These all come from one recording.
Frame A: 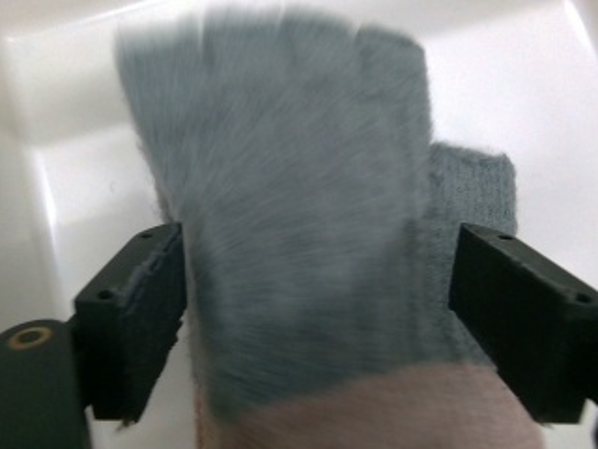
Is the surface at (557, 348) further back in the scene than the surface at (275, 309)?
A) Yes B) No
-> B
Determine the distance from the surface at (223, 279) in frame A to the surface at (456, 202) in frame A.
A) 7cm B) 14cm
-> A
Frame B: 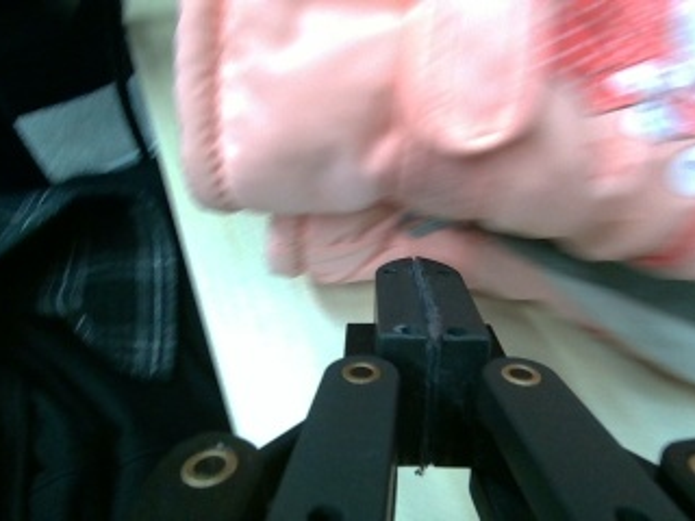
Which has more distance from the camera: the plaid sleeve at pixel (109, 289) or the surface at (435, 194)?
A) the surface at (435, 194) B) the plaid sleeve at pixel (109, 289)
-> B
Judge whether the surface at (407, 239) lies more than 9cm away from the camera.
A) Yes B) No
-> A
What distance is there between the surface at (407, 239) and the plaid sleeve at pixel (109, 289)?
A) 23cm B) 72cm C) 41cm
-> A
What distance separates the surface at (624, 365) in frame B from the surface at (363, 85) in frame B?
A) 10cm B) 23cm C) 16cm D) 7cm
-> A
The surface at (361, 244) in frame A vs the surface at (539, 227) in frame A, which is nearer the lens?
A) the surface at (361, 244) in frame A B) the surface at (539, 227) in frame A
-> A
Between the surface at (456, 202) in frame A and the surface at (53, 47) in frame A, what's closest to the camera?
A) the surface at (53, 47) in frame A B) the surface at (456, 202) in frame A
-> B
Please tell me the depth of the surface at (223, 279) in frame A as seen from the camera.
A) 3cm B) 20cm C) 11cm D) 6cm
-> C
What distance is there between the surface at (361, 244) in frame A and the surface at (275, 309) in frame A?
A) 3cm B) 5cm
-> A
